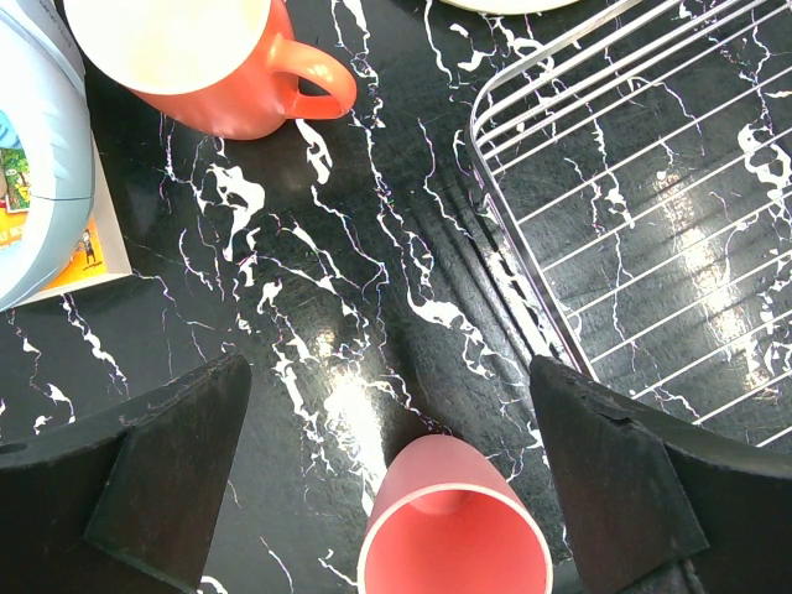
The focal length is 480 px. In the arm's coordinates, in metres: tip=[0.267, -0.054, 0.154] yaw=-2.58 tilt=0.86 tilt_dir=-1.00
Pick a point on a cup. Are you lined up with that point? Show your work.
Cup: pixel (218, 64)
Going straight down, the gripper lands at: (396, 331)
Gap right in the image ≈ -0.072 m
Gap up in the image ≈ 0.113 m
Image right, in the arm's axes = (cos(yaw), sin(yaw)) = (cos(-2.58), sin(-2.58)) = (-0.846, -0.533)
Image up, in the arm's axes = (-sin(yaw), cos(yaw)) = (0.533, -0.846)
Move = gap right * image right + gap up * image up = -0.072 * (-0.846, -0.533) + 0.113 * (0.533, -0.846) = (0.121, -0.057) m
Target = tip + move = (0.267, -0.054) + (0.121, -0.057) = (0.388, -0.111) m
Length of the move = sqrt(0.121^2 + (-0.057)^2) = 0.134 m
Lined up (within 0.02 m)? 0.134 >= 0.02, so no
